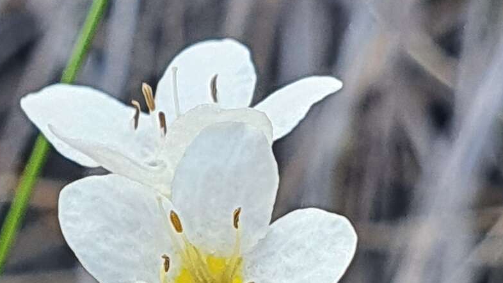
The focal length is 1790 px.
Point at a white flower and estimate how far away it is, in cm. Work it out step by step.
Location: (169, 112)
Edges: (45, 136), (339, 83)
Size in the image = sqrt((339 - 45)^2 + (136 - 83)^2) = 299 px
True size: about 1.2 cm
Depth = focal length * true size / size in the image = 1790 * 1.2 / 299 = 7.2 cm
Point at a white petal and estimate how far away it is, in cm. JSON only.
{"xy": [226, 188], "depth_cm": 7.0}
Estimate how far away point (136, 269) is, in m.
0.071
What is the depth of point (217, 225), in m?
0.071
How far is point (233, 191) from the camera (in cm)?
7.0
